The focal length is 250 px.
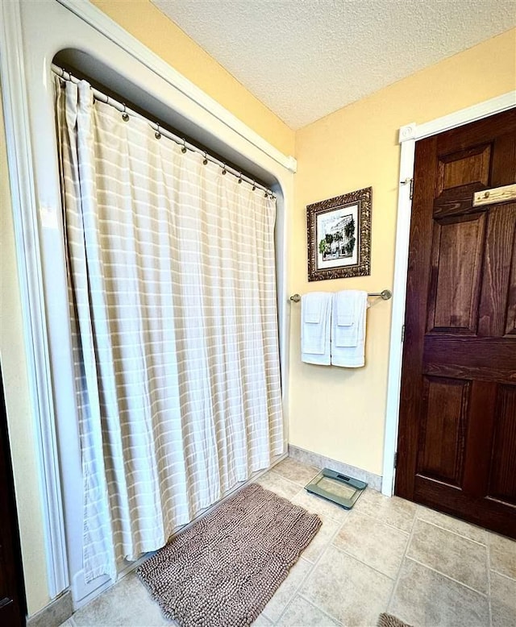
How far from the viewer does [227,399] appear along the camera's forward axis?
1.43 meters

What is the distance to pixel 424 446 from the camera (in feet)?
4.65

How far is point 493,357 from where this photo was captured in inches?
47.8

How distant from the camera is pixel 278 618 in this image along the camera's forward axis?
0.91 metres

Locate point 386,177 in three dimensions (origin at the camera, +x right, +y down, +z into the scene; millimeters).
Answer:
(745, -787, 1460)

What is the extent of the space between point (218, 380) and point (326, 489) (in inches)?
39.6

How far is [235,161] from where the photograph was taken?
1.53m

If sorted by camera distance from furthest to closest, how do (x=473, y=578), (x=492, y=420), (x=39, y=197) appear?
(x=492, y=420) > (x=473, y=578) > (x=39, y=197)

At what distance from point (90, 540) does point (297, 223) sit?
1.96 metres

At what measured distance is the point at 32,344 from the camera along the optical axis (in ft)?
2.57

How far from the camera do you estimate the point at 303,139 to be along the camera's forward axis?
1764mm

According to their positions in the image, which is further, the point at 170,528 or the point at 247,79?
the point at 247,79

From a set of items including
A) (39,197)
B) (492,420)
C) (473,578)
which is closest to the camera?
(39,197)

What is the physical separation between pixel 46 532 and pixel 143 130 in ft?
5.01

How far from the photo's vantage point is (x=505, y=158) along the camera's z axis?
1149 millimetres

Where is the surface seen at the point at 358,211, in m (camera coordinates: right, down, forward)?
(0.62, -0.63, 1.55)

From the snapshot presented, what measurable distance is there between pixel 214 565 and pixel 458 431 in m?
1.35

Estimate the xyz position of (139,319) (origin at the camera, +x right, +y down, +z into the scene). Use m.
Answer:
(-0.48, 0.02, 1.02)

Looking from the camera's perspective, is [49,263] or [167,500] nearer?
[49,263]

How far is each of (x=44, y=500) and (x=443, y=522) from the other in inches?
71.7

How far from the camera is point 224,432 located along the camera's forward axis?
1.41 metres

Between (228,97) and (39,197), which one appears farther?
(228,97)

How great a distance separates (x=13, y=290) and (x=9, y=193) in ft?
0.95
